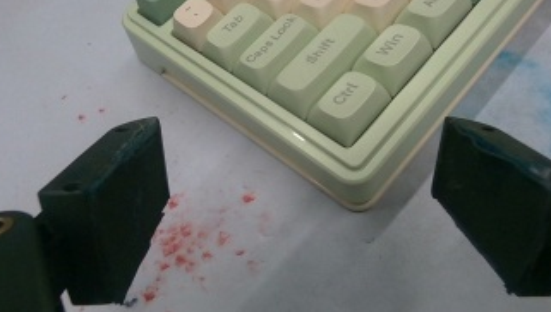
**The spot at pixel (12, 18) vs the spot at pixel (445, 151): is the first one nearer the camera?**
No.

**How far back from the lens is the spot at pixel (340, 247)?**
12.4 centimeters or so.

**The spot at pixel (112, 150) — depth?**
8.5 centimeters or so.

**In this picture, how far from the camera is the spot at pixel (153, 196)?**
Roughly 9.7 centimeters.

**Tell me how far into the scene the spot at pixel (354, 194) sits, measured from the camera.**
11.9 centimeters from the camera.

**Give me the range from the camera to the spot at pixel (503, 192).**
The camera is 7.8 centimeters from the spot at pixel (503, 192).

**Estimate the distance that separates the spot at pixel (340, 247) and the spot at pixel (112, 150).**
Around 7.8 centimeters.

